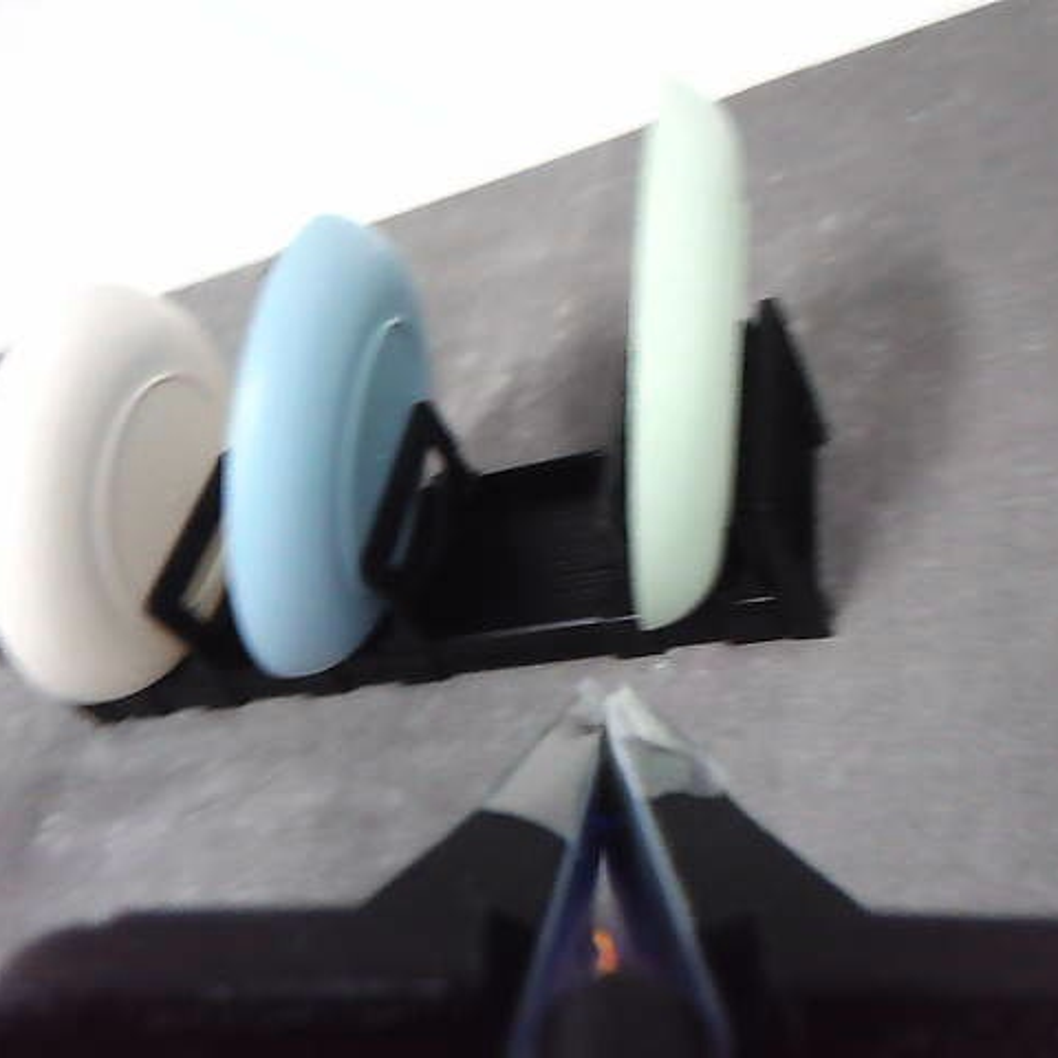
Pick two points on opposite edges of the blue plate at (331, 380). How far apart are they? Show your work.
True size ≈ 17.8 cm
Opposite edges: (271, 671), (366, 229)
Size in pixels = √((366 − 271)² + (671 − 229)²) = 452 px
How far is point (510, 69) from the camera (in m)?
0.715
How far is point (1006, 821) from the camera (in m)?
0.316
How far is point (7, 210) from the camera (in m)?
0.848
